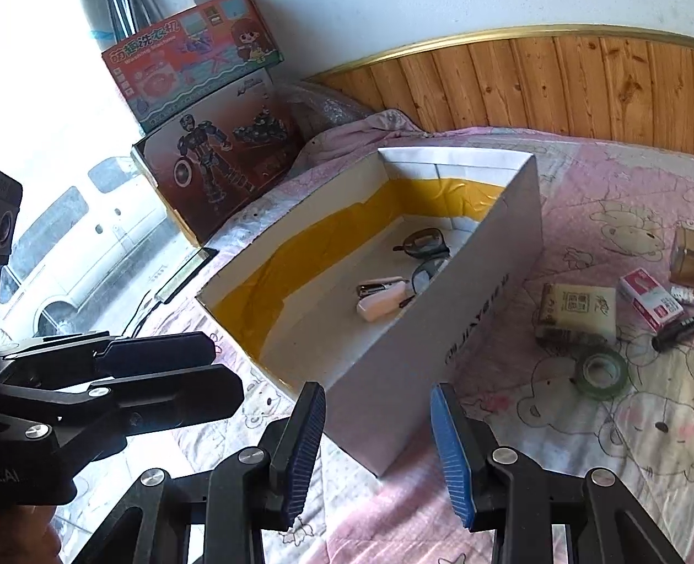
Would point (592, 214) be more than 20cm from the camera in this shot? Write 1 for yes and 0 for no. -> 1
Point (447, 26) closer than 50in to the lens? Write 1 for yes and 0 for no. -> 1
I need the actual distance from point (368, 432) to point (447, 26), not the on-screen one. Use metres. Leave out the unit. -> 0.749
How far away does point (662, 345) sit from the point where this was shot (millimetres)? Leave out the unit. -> 192
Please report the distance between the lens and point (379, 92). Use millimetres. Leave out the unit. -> 783
